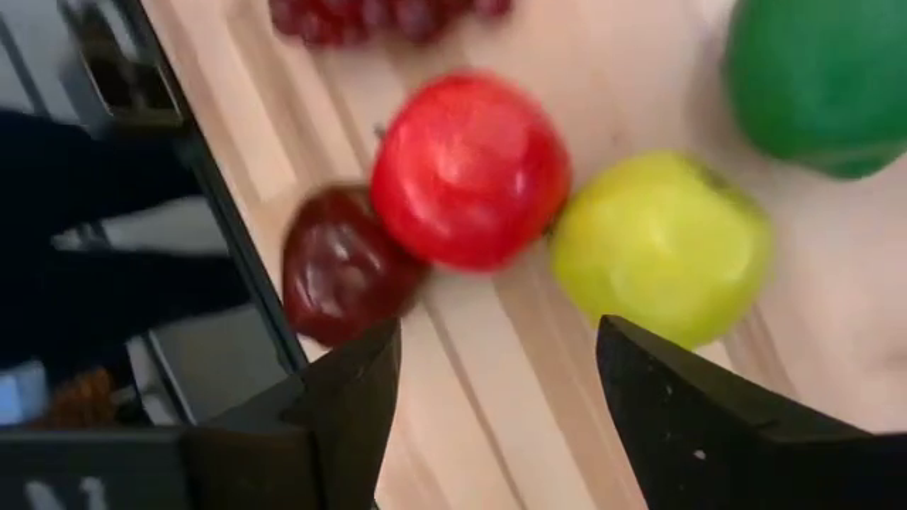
<question>If a marble started at the lime and rolled straight toward the right edge of the photo, would it cross the photo's centre line?</question>
<answer>no</answer>
<question>Would light from a torch held at the lime have to travel left or right across the picture to reach the dark red fruit @ (337, 269)?</question>
<answer>left</answer>
<question>If you trim the photo inward from its right edge, which gets cut off first, the yellow-green apple @ (659, 247) or the red apple @ (468, 170)?</question>
<answer>the yellow-green apple</answer>
<question>In standard pixel coordinates, does the yellow-green apple @ (659, 247) have a smaller x-coordinate than the red apple @ (468, 170)?</question>
<answer>no</answer>
<question>Relative to the lime, does the dark red fruit @ (337, 269) belong to the background or the foreground of the shot?</question>
<answer>the background</answer>
<question>Starting at the camera, which would the arm touch after the longer straight move, the dark red fruit @ (337, 269) or the lime?</question>
<answer>the dark red fruit</answer>
